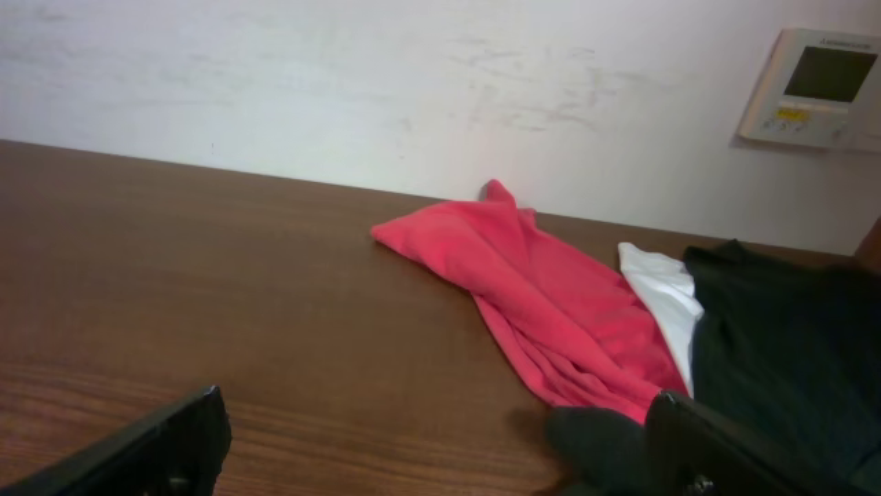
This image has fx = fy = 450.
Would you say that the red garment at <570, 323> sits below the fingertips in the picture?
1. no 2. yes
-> 1. no
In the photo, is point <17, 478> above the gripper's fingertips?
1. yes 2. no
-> 2. no
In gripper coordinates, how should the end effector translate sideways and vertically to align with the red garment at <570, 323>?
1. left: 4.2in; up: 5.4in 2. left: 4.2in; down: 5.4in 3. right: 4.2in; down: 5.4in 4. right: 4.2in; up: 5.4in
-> 3. right: 4.2in; down: 5.4in
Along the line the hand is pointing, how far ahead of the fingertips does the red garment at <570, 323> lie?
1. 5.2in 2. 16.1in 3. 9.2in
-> 3. 9.2in
